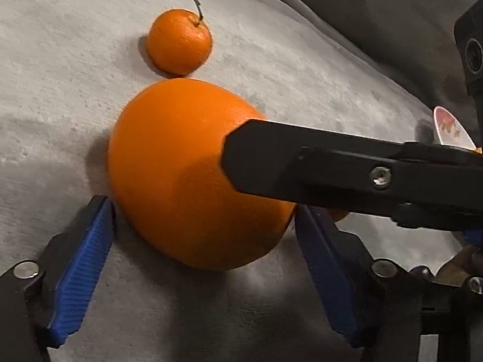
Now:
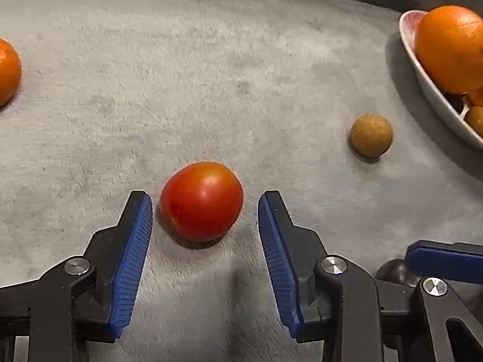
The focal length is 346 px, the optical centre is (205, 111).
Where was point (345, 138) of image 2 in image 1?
hidden
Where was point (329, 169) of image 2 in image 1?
hidden
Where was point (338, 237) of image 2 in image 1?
[386, 245]
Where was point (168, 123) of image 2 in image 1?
hidden
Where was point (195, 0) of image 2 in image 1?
[306, 45]
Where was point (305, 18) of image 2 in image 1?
[370, 88]
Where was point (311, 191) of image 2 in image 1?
hidden
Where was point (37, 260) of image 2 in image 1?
hidden
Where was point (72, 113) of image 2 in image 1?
hidden
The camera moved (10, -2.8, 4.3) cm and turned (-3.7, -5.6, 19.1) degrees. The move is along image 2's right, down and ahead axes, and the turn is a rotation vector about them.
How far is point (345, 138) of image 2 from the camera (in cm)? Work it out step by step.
Same point in image 1: hidden, so can't triangulate
Depth by eye ≈ 18.9 cm
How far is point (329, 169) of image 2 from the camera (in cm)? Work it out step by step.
Same point in image 1: hidden, so can't triangulate
Depth by eye ≈ 17.2 cm
